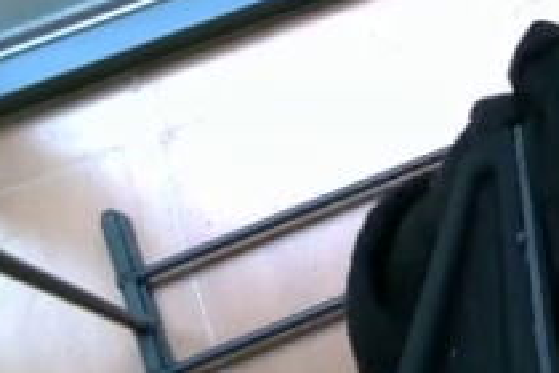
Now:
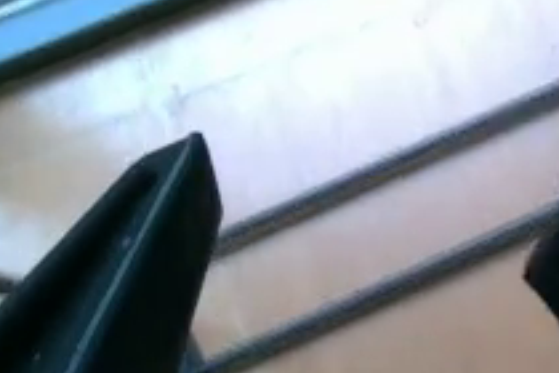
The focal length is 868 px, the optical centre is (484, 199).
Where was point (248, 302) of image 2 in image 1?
[220, 311]
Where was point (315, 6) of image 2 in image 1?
[297, 52]
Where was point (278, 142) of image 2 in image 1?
[254, 170]
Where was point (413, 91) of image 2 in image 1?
[382, 128]
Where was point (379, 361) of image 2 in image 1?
[340, 370]
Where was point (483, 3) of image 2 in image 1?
[447, 52]
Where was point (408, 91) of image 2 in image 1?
[377, 128]
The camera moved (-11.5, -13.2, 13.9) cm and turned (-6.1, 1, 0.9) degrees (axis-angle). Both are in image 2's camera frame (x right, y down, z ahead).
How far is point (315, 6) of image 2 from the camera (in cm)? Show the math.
Match in image 1: (297, 52)
Lens distortion: small
Corrected for the turn = (297, 52) rotated by (6.1, -1, -0.9) degrees = (273, -43)
Disparity in y = -43 - 6 = -49 px
Pixels from centre = -43 - 199 = -242 px
Depth = (focal length · move down - pixels from centre · move ahead) / disparity = (868 · (-13.2) - (-242) · 13.9) / (-49) = (-11457.6 - (-3363.8)) / (-49) = -8093.8 / (-49) = 165.2 cm
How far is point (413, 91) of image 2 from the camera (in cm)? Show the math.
Match in image 1: (382, 128)
Lens distortion: small
Corrected for the turn = (382, 128) rotated by (6.1, -1, -0.9) degrees = (363, 35)
Disparity in y = 35 - 91 = -56 px
Pixels from centre = 35 - 199 = -164 px
Depth = (focal length · move down - pixels from centre · move ahead) / disparity = (868 · (-13.2) - (-164) · 13.9) / (-56) = (-11457.6 - (-2279.6)) / (-56) = -9178 / (-56) = 163.9 cm
